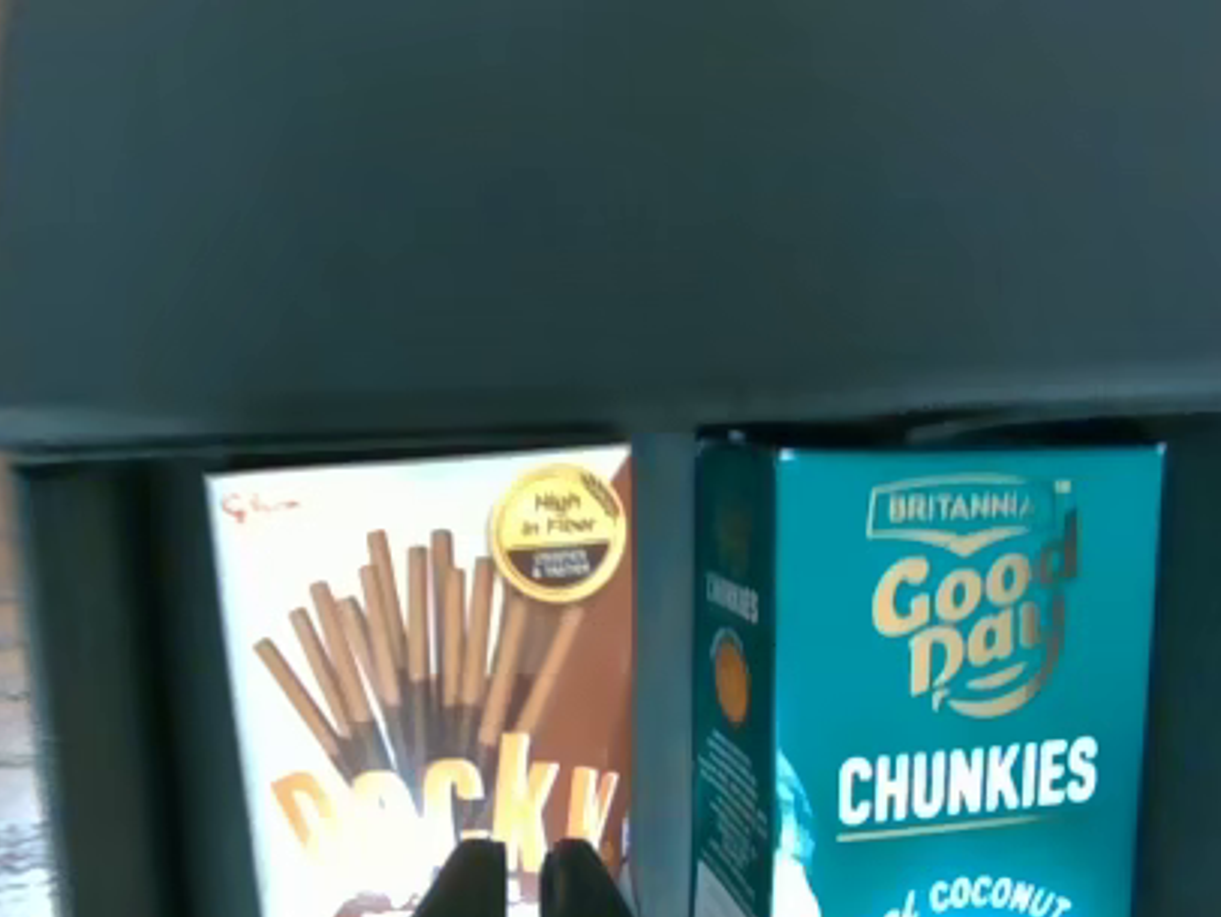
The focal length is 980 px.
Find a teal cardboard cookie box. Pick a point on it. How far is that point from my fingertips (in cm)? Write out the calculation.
Where the fingertips would meet: at (508, 889), depth ≈ 9.5 cm
Teal cardboard cookie box: at (921, 620), depth ≈ 17.2 cm
Ahead = object depth − fingertip depth = 17.2 − 9.5 = 7.7 cm
Right of the fingertips ≈ 7.2 cm
Down from the fingertips ≈ -2.0 cm
Total distance = √(ahead² + right² + down²) = √(7.7² + 7.2² + (-2.0)²) = 10.7 cm
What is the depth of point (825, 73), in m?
0.142
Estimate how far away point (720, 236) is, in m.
0.131
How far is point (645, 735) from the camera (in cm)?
20.9
